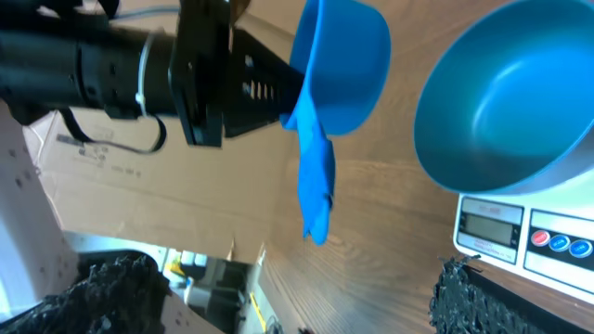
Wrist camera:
What lateral offset separates the blue scoop at pixel 341,45 from the gripper's fingertips (cm)? right by 2.3
State the lateral offset of the display with respect to the gripper tips. Give it in cm. right by 19.8
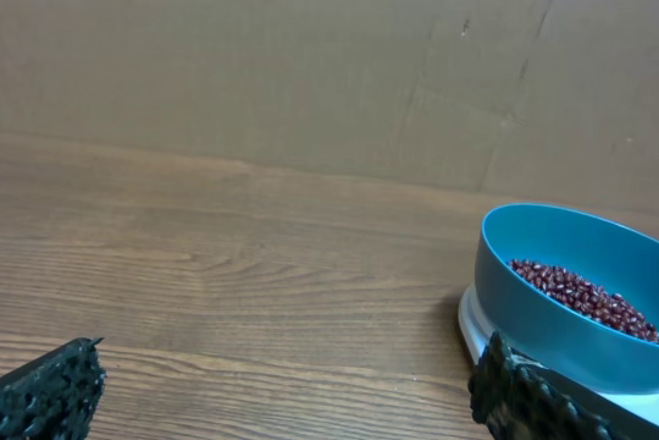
What lateral offset separates the bowl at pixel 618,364 from the gripper's fingertips (cm)? right by 19.1
State the lateral offset of the scale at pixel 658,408 with respect to the gripper tips. Give it in cm. right by 25.8
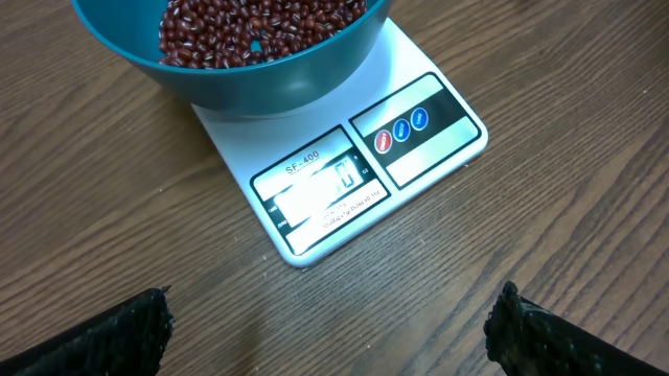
What lateral offset separates the bowl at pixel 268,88 from the gripper's fingertips (cm)? left by 2.9
State the lateral offset of the scale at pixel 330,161 with respect to the gripper tips. Give it in cm. left by 0.2
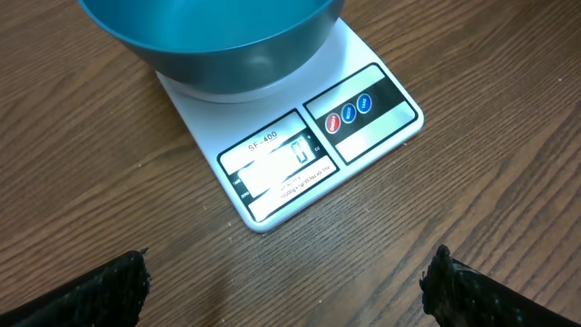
What lateral offset separates the TARE button at pixel 348,112 from the gripper's fingertips (cm)? right by 4.2
